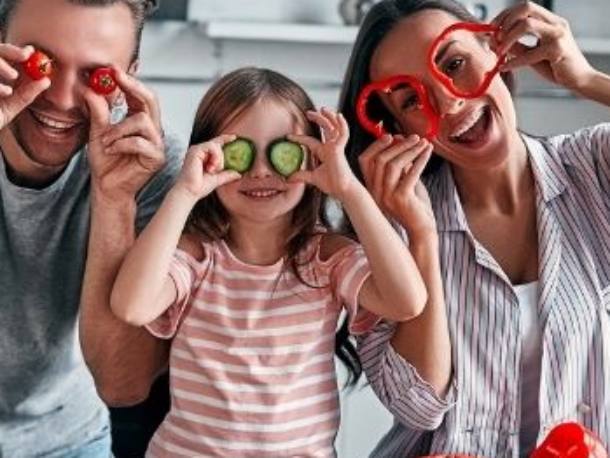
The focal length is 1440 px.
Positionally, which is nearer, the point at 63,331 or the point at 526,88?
the point at 63,331

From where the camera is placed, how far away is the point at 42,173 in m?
2.39

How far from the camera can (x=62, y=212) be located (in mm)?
2397

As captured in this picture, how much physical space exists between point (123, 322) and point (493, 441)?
0.64 m

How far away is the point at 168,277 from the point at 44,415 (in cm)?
39

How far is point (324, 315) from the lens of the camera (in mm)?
2352

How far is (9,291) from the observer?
240 centimetres

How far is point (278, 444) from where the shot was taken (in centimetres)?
228

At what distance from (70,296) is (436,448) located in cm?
66

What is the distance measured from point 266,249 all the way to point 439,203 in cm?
31

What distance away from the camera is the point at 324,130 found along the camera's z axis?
2.22 meters

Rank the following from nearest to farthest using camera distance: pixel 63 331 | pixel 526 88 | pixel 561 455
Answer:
pixel 561 455 → pixel 63 331 → pixel 526 88

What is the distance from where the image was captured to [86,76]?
2218 mm

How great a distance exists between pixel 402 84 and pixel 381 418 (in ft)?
6.63

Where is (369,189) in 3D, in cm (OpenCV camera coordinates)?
(10, -6, 233)

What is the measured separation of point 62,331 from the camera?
96.0 inches

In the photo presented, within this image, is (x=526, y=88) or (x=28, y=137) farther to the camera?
(x=526, y=88)

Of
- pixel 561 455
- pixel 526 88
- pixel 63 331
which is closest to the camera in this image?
pixel 561 455

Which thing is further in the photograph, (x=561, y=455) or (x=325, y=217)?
(x=325, y=217)

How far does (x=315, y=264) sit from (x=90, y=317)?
38 centimetres

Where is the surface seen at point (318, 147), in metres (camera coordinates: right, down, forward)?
(0.02, -0.12, 2.22)

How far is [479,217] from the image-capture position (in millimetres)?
2496

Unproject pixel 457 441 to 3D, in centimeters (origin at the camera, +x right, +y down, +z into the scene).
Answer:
(25, 35, 237)
